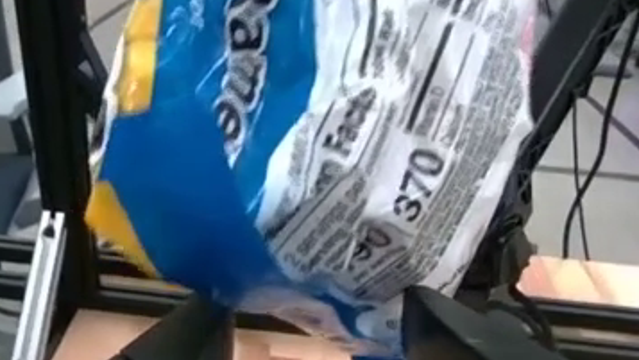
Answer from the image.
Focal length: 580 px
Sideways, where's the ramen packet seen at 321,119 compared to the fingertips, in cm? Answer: left by 0.2
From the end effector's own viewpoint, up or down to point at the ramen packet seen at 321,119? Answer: up
